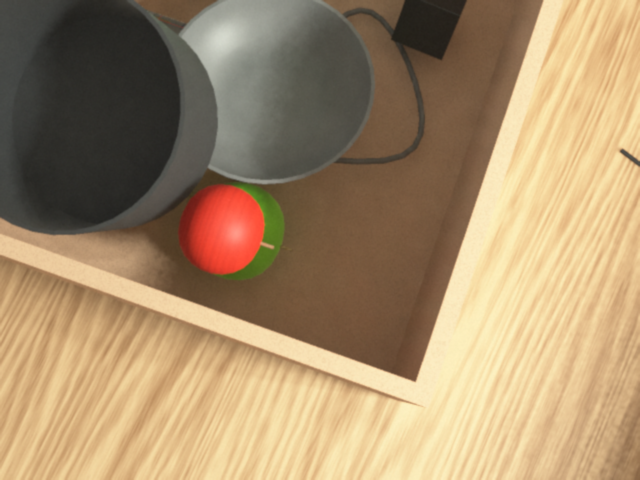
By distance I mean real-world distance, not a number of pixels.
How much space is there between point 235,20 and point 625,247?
0.382 metres

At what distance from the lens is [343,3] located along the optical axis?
0.802 metres

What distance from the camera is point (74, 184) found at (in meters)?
0.686

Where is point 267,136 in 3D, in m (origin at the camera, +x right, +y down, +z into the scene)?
(-0.042, -0.083, 0.723)

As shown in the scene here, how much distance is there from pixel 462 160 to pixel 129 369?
1.101 ft

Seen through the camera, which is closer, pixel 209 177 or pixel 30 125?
pixel 30 125

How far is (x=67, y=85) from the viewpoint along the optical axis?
685 millimetres

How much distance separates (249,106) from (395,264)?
0.181 meters

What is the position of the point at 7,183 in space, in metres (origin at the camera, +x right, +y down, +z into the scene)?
(-0.227, -0.041, 0.653)

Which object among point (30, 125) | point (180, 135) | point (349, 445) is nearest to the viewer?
point (180, 135)

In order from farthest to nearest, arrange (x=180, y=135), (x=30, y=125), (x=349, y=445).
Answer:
(x=349, y=445) → (x=30, y=125) → (x=180, y=135)

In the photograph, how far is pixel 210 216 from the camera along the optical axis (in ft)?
2.053

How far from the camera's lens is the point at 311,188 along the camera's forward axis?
77.5 cm

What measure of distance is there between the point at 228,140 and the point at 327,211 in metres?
0.110

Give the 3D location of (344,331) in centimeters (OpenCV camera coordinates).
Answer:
(2.1, 7.7, 75.6)

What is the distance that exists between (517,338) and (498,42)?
261 mm

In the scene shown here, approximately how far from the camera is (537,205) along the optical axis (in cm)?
77.6

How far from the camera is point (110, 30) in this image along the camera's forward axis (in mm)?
679

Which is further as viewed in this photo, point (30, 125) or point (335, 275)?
point (335, 275)

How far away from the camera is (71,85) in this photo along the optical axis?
68.4 cm

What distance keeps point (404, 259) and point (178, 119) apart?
0.227m

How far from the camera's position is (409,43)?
30.11 inches
